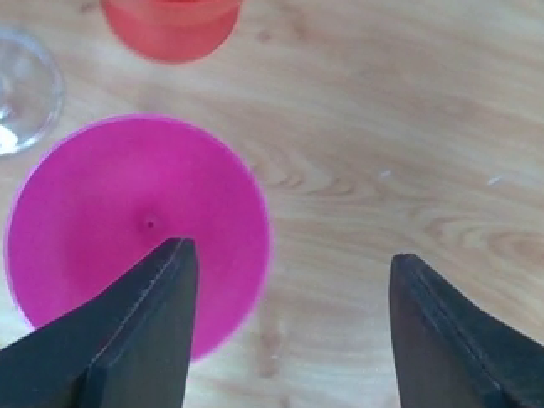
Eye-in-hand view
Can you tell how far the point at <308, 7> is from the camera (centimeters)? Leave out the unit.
40.1

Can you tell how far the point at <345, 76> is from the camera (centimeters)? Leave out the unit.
40.5

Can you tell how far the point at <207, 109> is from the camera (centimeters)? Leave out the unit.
39.6

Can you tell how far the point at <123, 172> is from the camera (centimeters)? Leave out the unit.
25.5

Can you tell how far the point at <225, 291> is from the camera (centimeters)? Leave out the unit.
25.6

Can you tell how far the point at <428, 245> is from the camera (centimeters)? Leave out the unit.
41.3

